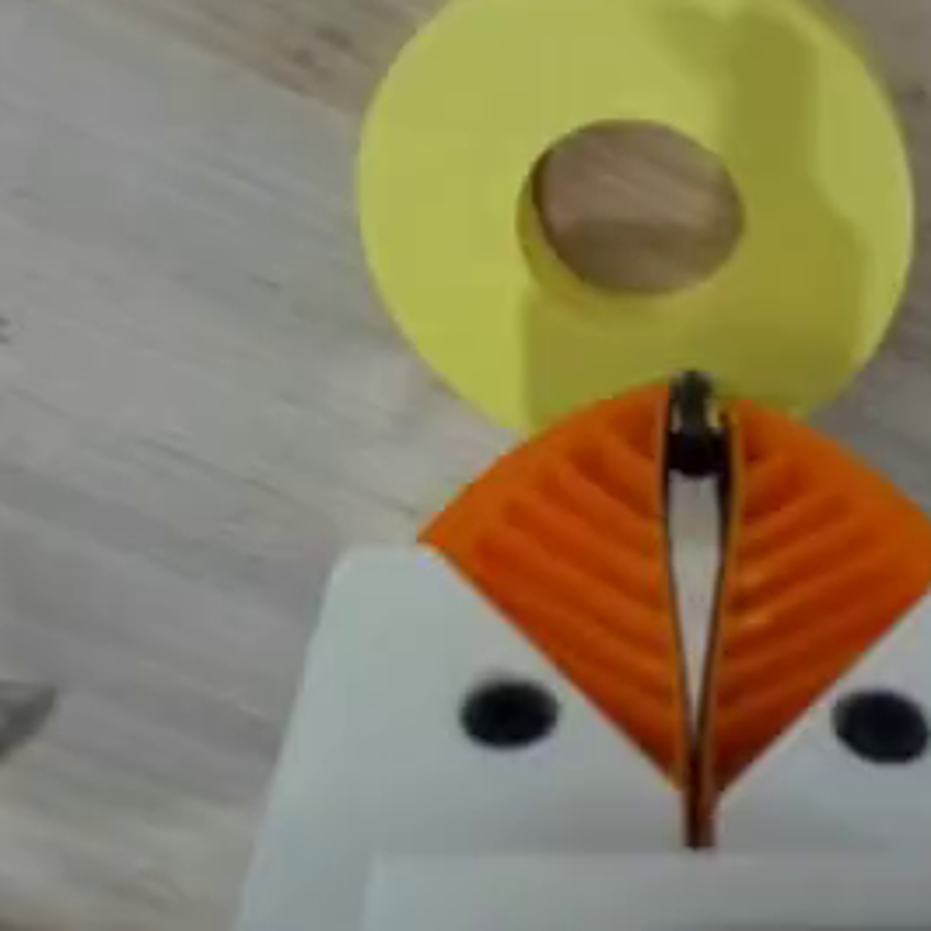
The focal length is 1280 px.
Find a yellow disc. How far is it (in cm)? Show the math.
Location: (635, 29)
Edge pixels: (357, 197), (905, 156)
Span in pixels = √((905 - 357)² + (197 - 156)²) = 550 px
Actual span ≈ 8.8 cm
Depth = focal length · actual span / span in pixels = 1280 · 8.8 / 550 = 20.5 cm
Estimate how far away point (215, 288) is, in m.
0.236
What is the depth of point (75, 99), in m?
0.220
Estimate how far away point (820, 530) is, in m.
0.171
